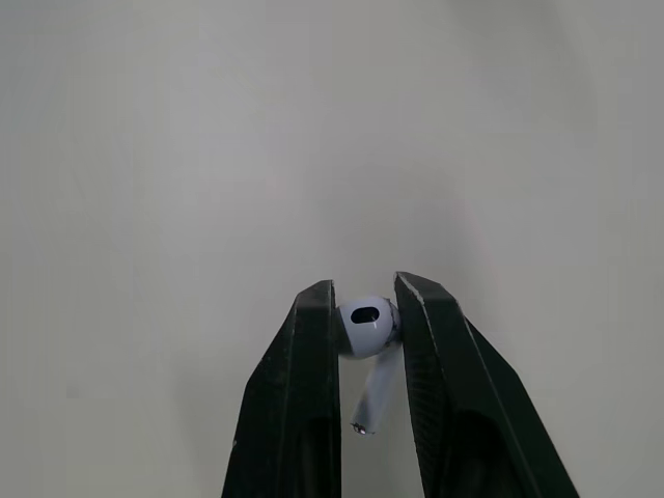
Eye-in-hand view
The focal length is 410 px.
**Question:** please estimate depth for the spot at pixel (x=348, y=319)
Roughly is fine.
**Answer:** 4 in.

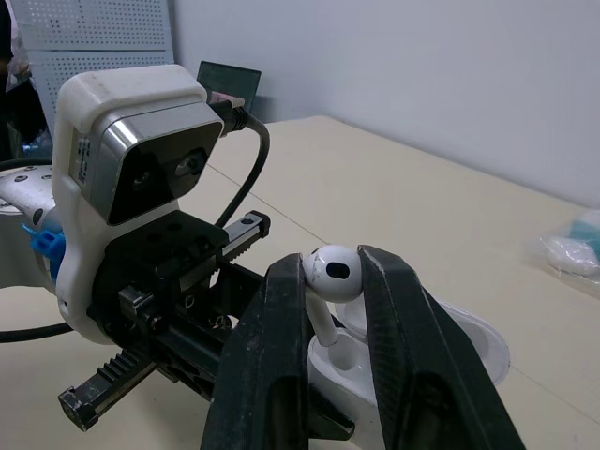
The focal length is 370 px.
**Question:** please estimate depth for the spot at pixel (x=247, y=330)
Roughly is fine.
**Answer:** 3 in.

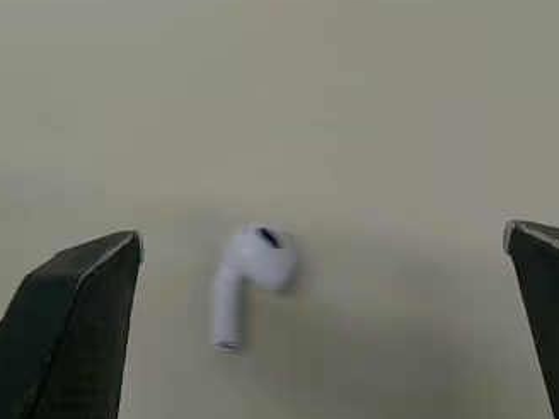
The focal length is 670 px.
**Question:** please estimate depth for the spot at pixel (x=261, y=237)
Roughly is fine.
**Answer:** 6 in.

